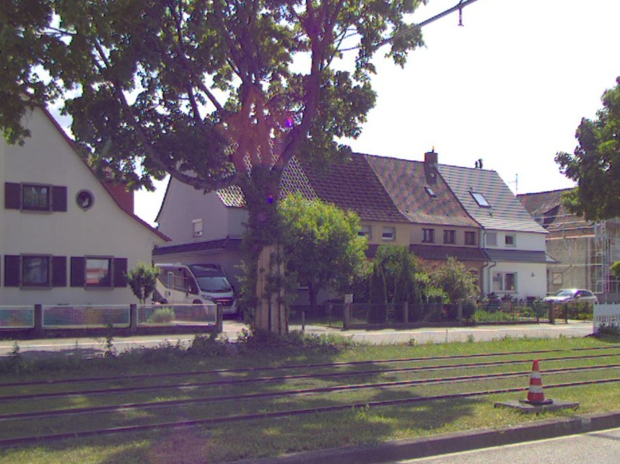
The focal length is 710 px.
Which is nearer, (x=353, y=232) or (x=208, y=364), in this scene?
(x=208, y=364)

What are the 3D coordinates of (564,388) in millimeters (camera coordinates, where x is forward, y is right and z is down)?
(10612, 3683, 2216)

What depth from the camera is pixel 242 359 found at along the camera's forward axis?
1406 cm

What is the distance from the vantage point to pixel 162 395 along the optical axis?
939 centimetres

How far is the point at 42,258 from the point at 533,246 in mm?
35632

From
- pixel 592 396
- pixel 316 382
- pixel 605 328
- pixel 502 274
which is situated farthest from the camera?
pixel 502 274

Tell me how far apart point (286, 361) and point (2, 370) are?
17.7ft

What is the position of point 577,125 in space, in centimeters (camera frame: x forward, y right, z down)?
(2866, 1018, -393)

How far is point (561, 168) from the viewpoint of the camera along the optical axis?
93.1ft

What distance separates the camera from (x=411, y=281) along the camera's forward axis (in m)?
31.2

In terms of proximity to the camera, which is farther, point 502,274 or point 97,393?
point 502,274

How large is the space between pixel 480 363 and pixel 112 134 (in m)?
9.70

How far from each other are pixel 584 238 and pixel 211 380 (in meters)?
49.7

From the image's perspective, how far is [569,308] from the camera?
134 ft

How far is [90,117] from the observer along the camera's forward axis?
17.3m

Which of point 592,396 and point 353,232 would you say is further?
point 353,232

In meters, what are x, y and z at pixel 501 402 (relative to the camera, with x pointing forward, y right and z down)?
(8.70, 2.29, 1.99)

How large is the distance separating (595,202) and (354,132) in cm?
1345

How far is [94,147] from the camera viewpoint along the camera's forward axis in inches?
690

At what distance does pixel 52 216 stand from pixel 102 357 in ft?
54.0

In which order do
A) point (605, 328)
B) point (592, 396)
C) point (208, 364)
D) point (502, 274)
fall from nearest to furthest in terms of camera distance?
point (592, 396)
point (208, 364)
point (605, 328)
point (502, 274)

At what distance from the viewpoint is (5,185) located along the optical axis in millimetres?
26934

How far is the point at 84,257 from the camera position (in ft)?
94.7
